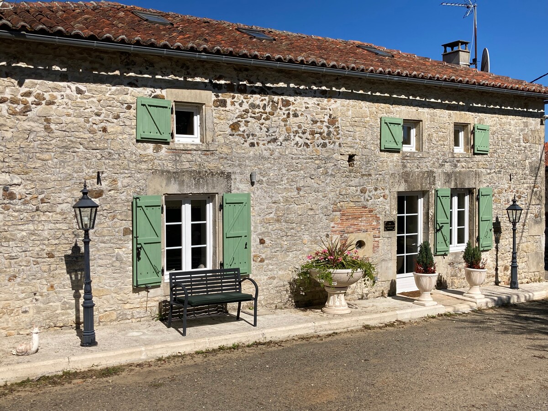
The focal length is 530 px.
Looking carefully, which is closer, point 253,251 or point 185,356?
point 185,356

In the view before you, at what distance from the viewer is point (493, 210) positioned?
1124cm

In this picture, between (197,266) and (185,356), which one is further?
(197,266)

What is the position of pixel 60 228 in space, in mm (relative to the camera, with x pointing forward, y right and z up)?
(7062, -2840, -307)

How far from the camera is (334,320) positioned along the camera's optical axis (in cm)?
796

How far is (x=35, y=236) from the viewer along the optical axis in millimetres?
6922

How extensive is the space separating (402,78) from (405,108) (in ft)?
2.21

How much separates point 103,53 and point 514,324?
743 centimetres

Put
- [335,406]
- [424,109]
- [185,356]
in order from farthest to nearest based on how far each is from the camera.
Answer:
[424,109], [185,356], [335,406]

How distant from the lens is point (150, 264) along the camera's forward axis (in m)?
7.57

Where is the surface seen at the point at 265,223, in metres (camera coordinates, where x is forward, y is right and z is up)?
(8.52, -0.14, -0.28)

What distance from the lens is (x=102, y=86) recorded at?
7.30 m

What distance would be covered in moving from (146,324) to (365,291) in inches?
159

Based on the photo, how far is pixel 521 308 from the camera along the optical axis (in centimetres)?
980

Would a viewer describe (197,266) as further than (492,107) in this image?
No

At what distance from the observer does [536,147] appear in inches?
468

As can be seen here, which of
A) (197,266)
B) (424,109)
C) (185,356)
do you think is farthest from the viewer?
(424,109)

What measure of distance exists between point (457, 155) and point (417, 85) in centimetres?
173

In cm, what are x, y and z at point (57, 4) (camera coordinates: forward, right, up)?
(839, -342, 318)

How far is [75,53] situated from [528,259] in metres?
10.1

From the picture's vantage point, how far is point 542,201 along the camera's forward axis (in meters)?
12.1

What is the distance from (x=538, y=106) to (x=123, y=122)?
30.1 feet

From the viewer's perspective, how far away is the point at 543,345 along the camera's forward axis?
23.9 ft
